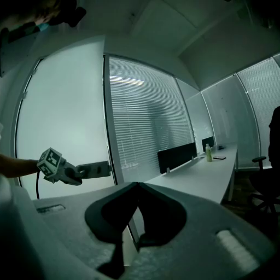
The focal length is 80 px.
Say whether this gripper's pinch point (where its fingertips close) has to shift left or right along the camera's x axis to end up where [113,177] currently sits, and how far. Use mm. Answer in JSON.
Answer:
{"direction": "left", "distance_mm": 204}

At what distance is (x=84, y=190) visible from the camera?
0.480 m

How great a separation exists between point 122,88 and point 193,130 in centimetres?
121.0

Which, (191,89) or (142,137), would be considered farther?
(191,89)

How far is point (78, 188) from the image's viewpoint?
46.4cm

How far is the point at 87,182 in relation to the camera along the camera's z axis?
0.504m

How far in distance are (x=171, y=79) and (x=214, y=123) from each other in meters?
1.500

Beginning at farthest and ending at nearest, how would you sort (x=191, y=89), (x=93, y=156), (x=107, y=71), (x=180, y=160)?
(x=191, y=89) > (x=180, y=160) > (x=107, y=71) > (x=93, y=156)

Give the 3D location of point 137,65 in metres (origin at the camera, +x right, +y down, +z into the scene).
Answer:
(-0.031, -1.033, 0.921)

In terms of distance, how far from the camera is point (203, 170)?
621 mm

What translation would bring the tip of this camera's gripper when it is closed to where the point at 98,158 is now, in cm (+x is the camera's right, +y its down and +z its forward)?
(-30.2, 8.8, 46.7)

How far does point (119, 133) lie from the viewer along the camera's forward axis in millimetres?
679

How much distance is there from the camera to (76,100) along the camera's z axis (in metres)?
0.541

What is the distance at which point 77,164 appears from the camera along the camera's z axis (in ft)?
1.629

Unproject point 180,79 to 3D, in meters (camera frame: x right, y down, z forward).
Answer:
(0.806, -1.200, 1.346)

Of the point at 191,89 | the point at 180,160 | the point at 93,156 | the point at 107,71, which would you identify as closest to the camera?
the point at 93,156

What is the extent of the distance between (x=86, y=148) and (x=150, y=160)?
22.32 inches

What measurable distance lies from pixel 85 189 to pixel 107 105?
69.1 cm

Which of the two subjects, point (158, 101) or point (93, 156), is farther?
point (158, 101)

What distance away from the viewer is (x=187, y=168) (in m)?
0.773

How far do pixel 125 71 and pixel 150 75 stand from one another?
1.256 ft

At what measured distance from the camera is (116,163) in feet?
2.002

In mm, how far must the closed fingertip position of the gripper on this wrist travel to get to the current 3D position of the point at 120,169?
561

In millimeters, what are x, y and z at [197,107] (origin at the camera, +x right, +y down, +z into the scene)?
(1199, -678, 1450)

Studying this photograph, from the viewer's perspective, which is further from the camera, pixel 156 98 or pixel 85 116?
pixel 156 98

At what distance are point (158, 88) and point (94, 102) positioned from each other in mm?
844

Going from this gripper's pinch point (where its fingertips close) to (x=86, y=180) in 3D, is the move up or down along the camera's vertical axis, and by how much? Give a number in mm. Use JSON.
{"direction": "down", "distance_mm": 241}
